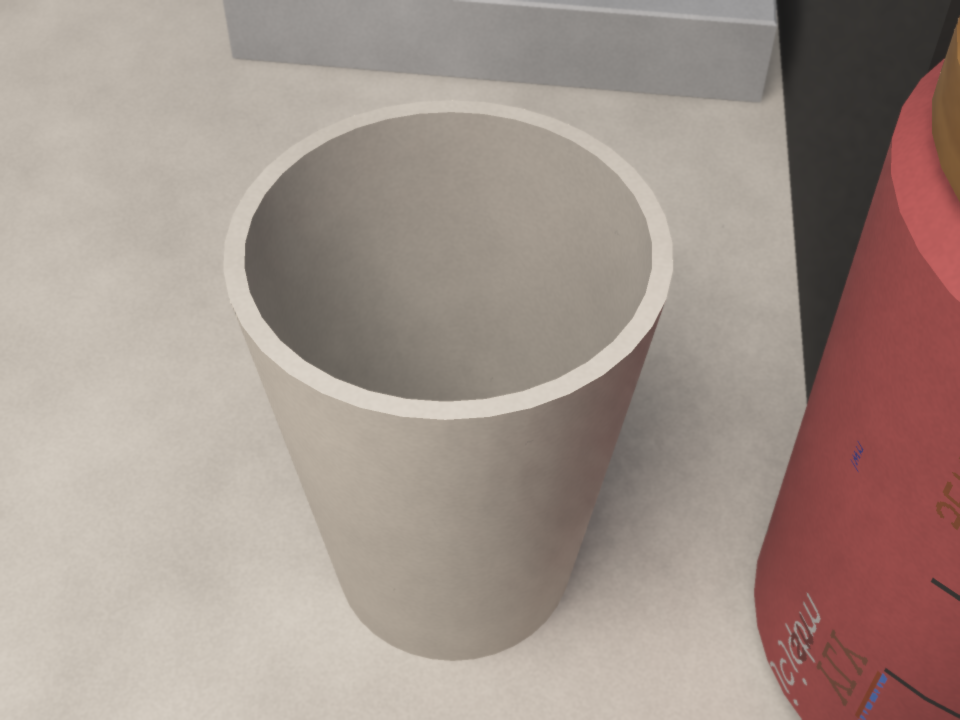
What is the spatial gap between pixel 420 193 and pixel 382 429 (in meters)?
0.059

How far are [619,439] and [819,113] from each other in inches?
3.49

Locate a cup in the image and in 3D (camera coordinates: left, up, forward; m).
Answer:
(447, 310), at (0.006, 0.009, 0.238)

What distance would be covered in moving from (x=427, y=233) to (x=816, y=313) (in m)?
0.097

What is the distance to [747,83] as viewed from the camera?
0.342m

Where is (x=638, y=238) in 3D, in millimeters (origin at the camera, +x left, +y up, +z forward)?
(-24, 18, 198)

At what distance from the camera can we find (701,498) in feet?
0.869

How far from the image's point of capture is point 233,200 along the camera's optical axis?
1.054 feet

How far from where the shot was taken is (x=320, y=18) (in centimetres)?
34.3

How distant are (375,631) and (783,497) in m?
0.079

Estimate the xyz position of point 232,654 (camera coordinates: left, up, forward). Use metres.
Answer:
(0.046, -0.055, 0.242)

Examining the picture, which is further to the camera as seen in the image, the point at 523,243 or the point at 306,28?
the point at 306,28

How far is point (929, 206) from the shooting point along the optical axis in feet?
0.515

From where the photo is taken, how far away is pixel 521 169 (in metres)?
0.214

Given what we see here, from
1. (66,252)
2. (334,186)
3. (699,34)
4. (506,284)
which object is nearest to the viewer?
(334,186)

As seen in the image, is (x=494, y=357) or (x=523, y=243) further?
(x=494, y=357)

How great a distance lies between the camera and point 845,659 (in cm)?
20.6

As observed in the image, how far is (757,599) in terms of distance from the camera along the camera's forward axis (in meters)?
0.240
